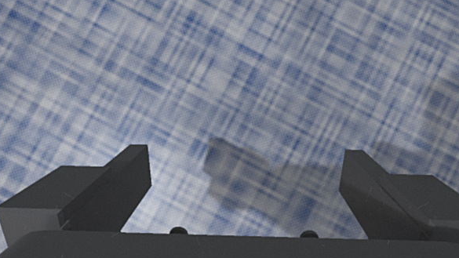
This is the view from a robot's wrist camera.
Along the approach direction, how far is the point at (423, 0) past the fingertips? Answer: The remaining forward travel before the fingers are even with the point at (423, 0) is 0.115 m.
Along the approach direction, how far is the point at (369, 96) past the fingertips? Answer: The remaining forward travel before the fingers are even with the point at (369, 96) is 0.084 m.
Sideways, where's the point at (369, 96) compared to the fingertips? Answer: The arm's lateral step to align the jaws with the point at (369, 96) is 0.095 m right.
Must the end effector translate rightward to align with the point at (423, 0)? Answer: Yep
